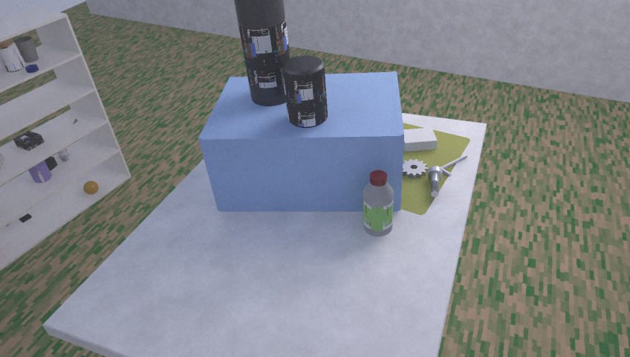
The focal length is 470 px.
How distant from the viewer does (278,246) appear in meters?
0.862

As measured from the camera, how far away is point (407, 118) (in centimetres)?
118.3

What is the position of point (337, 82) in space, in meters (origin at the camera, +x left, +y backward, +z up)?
(-0.048, -0.983, 0.201)

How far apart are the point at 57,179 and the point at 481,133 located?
2084 mm

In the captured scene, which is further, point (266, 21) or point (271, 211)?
point (271, 211)

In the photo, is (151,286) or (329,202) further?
(329,202)

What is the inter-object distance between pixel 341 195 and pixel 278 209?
131mm

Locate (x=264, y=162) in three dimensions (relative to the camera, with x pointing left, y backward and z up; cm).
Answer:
(9.3, -86.5, 3.0)

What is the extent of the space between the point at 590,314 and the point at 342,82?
1400mm

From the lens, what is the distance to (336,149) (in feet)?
2.734

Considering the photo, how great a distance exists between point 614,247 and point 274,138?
1.789 metres

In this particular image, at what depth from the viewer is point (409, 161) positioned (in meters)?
1.018

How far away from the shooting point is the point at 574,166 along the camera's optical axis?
2.415 m

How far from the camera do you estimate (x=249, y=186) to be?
2.965 feet

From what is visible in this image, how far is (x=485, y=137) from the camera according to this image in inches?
105.70

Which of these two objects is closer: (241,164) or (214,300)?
(214,300)

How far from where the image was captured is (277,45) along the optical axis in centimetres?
85.8
